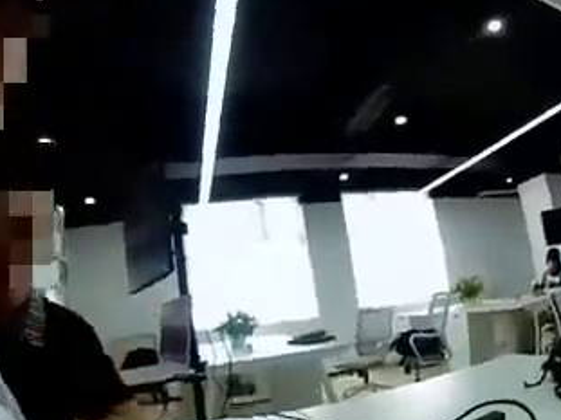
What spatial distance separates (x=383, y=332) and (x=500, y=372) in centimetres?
277.7

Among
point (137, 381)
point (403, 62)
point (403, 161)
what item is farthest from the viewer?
point (403, 161)

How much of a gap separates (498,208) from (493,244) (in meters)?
0.761

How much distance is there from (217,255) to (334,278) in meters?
1.654

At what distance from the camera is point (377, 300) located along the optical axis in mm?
5214

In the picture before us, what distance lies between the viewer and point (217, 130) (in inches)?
139.22

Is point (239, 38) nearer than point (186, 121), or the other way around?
point (239, 38)

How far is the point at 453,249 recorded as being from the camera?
5.482 metres

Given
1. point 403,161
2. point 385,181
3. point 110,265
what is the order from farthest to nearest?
point 385,181 → point 403,161 → point 110,265

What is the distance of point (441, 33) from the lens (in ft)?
9.199

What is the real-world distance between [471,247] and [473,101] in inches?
102.53

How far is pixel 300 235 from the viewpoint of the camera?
536.0cm

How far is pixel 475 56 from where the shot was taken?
3.061 meters

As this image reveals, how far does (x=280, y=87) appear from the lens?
3473mm

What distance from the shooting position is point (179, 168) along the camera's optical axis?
4.325 meters

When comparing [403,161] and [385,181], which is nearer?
[403,161]

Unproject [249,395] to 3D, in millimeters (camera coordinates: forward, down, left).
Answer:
(3027, 1608, 235)

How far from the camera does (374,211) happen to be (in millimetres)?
5762

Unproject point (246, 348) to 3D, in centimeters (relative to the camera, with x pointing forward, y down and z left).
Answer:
(289.9, 110.8, 26.1)

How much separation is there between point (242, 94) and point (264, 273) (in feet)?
8.029

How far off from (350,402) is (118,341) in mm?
3868

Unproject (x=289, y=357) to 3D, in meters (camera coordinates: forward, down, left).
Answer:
(2.367, 0.961, -0.077)

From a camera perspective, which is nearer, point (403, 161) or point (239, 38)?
point (239, 38)
